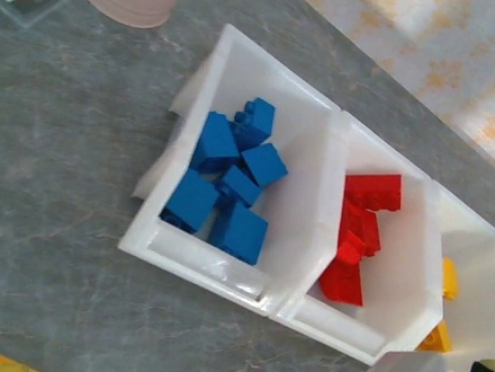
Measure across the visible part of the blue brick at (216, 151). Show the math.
Real span: about 4.4 cm
Edges: (208, 173), (229, 121)
Span in the image = sqrt((229 - 208)^2 + (173 - 121)^2) = 56 px
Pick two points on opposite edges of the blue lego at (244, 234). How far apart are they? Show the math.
Real span: about 3.9 cm
Edges: (217, 219), (262, 244)
Span in the image = sqrt((262 - 217)^2 + (244 - 219)^2) = 51 px
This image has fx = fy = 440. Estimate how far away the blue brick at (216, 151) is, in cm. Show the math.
Distance = focal length * real span / span in the image = 440 * 4.4 / 56 = 34.6 cm
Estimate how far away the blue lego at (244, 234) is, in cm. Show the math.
Distance = focal length * real span / span in the image = 440 * 3.9 / 51 = 33.6 cm
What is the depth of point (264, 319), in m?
0.355
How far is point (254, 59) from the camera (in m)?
0.344
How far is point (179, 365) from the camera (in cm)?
30.1
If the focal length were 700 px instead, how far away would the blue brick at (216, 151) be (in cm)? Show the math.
Distance = focal length * real span / span in the image = 700 * 4.4 / 56 = 55.0 cm
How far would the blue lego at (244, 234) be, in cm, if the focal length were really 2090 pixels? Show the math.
Distance = focal length * real span / span in the image = 2090 * 3.9 / 51 = 159.8 cm
